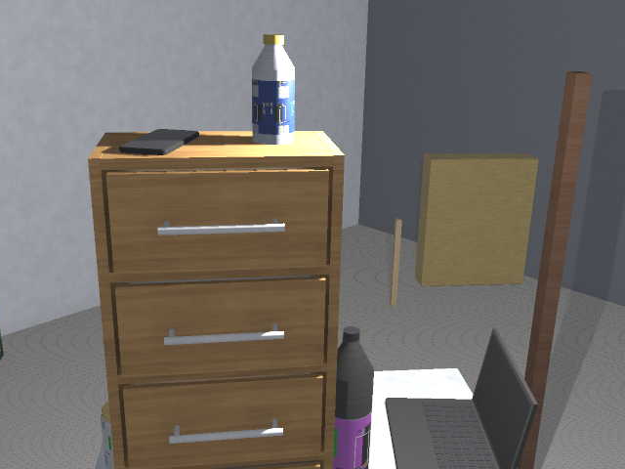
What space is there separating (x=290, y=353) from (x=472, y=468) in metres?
0.536

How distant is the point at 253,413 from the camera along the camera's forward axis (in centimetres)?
106.0

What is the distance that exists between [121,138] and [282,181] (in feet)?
0.898

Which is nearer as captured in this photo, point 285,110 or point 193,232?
point 193,232

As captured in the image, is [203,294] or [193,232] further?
[203,294]

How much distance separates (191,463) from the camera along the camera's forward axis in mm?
1073

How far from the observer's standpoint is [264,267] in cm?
98.5

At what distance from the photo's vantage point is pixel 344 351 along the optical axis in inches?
48.38

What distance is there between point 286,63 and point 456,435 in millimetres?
868

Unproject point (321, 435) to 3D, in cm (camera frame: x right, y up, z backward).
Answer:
(1.5, -32.9, -113.7)

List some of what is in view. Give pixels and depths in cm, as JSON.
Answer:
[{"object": "laptop", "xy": [467, 422], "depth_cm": 148.8}, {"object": "bottle", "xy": [272, 94], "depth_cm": 99.7}, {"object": "phone", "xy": [159, 142], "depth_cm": 98.1}]

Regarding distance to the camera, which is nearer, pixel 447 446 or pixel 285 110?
pixel 285 110

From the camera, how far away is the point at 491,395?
4.772 feet

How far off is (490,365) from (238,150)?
81.5 centimetres

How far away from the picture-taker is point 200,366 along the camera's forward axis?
102.1 cm

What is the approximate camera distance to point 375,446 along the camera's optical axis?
4.673 ft

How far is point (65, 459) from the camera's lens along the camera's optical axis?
260.6 cm

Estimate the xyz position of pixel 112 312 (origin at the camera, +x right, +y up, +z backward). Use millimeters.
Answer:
(-285, -111, -988)
